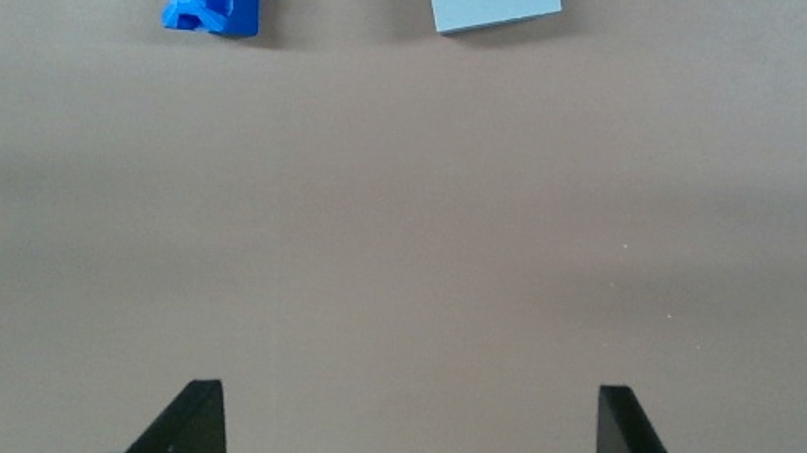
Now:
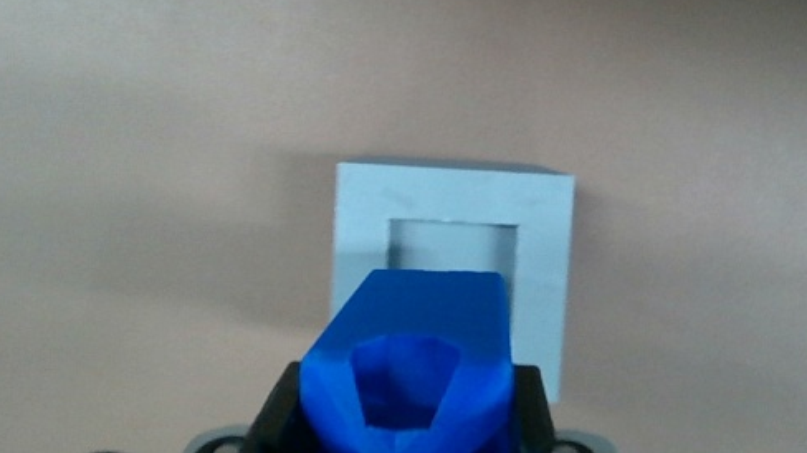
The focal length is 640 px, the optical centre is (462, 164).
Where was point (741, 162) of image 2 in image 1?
out of view
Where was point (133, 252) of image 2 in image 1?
[302, 15]
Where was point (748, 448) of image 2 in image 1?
[700, 58]
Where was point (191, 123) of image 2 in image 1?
out of view
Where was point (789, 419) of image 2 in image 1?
[723, 34]
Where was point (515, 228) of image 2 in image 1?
out of view
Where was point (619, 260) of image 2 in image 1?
out of view
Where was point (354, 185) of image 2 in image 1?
out of view
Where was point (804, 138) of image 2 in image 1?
out of view
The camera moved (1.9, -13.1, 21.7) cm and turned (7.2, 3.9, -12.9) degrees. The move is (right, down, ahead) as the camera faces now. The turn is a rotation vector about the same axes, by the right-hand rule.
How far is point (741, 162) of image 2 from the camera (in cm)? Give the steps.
In image 1: out of view, so can't triangulate
Depth by eye ≈ 33.1 cm
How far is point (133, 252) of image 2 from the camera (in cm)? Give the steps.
In image 1: (302, 15)
Lens distortion: small
With the camera's turn undone = (302, 15) rotated by (-7.2, -3.9, 12.9) degrees = (288, 59)
Parallax in y = 59 − 252 = -193 px
Pixels from centre = 59 − 164 = -105 px
Depth = (focal length × move down − pixels from centre × move ahead) / parallax = (640 × (-13.1) − (-105) × 21.7) / (-193) = (-8384 − (-2278.5)) / (-193) = -6105.5 / (-193) = 31.6 cm
